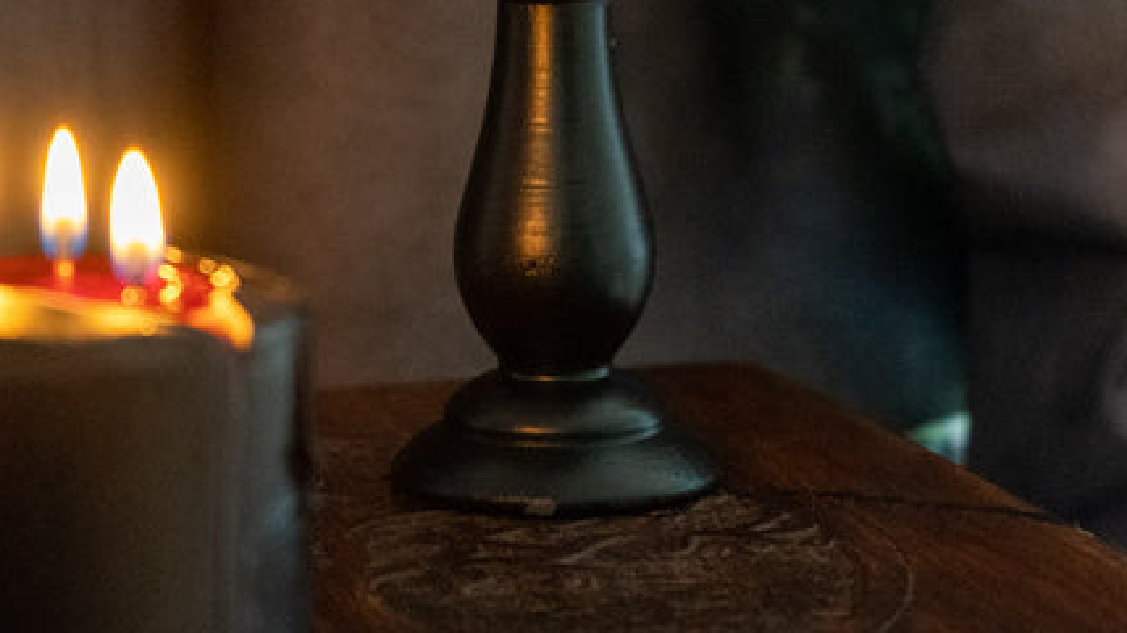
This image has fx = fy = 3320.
the stand base located at 552,450 real-world length	7.4 centimeters
